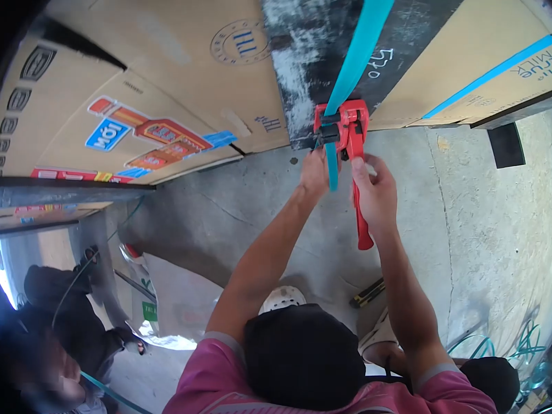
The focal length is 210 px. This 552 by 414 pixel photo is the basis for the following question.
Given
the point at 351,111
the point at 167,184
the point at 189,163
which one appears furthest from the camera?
the point at 167,184

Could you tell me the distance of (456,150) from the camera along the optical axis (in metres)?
0.487

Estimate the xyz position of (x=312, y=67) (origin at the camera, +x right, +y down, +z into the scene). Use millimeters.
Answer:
(32, -135, 171)

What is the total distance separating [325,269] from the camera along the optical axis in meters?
0.543

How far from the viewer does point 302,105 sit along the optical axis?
0.838ft

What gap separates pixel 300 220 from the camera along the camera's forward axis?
0.395 m

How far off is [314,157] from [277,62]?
252 mm

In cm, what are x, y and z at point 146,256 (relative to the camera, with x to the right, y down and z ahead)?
(-41.2, 15.3, 56.6)

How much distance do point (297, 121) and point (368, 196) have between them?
0.160m

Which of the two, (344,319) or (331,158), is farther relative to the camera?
(344,319)

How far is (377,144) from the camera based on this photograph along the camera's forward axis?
20.56 inches

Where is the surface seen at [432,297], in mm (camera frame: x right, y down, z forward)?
(505, 299, 502)

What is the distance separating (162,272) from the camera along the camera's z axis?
52.4 centimetres

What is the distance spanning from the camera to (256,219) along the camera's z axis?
0.567 metres

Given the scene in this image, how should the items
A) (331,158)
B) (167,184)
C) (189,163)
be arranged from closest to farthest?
(331,158)
(189,163)
(167,184)

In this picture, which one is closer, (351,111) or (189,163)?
(351,111)

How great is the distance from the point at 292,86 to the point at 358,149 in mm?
140

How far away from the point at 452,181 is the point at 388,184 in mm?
433

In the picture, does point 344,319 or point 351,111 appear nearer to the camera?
point 351,111

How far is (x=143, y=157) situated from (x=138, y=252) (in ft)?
1.415

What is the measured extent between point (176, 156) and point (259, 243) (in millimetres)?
242

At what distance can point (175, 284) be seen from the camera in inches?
20.41

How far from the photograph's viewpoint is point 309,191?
410 millimetres
